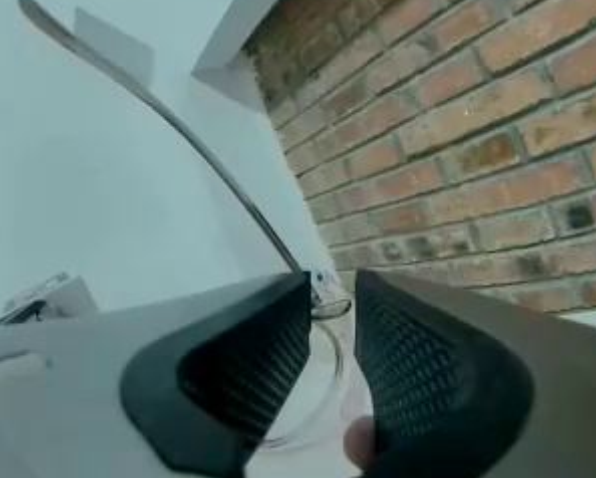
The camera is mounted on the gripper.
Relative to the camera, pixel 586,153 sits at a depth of 10.4 inches.
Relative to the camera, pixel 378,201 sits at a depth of 21.7 inches.
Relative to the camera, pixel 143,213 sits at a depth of 25.0 inches.
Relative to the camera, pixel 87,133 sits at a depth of 23.0 inches.
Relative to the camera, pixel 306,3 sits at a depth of 18.2 inches.
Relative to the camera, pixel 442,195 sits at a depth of 17.5 inches.
